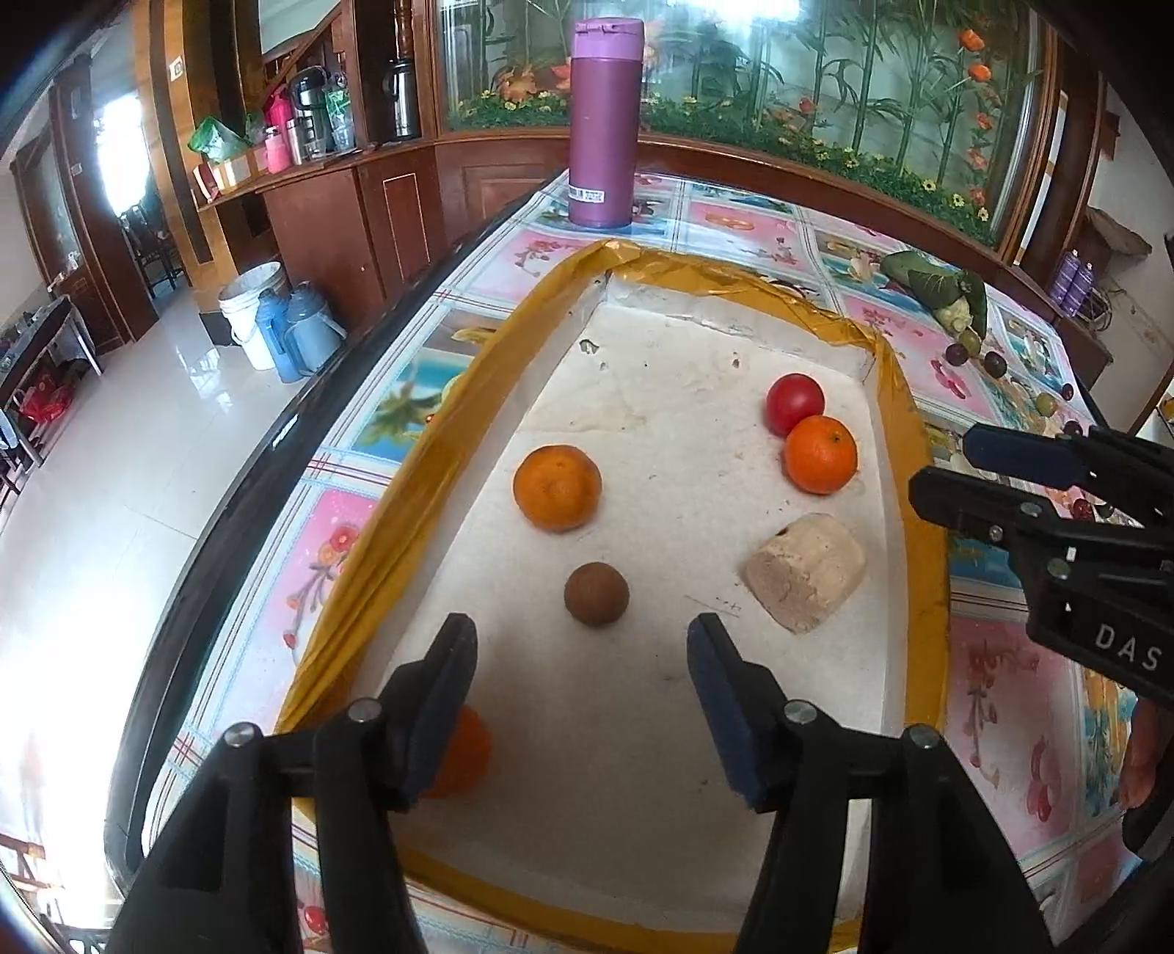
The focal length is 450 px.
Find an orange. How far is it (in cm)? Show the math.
Position in the image: (556, 481)
Opposite edges: (527, 457), (589, 519)
Size in the image = √((589 − 527)² + (519 − 457)²) = 88 px
Actual size ≈ 3.2 cm
Depth = focal length × actual size ÷ size in the image = 450 × 3.2 ÷ 88 = 16.4 cm
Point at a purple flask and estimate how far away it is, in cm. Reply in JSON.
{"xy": [601, 147], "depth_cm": 30.7}
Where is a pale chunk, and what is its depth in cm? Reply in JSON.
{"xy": [808, 568], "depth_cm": 13.2}
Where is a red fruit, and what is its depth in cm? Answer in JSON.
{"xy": [792, 398], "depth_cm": 19.4}
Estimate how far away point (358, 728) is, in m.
0.068
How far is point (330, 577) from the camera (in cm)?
16.2
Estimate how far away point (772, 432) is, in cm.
21.1
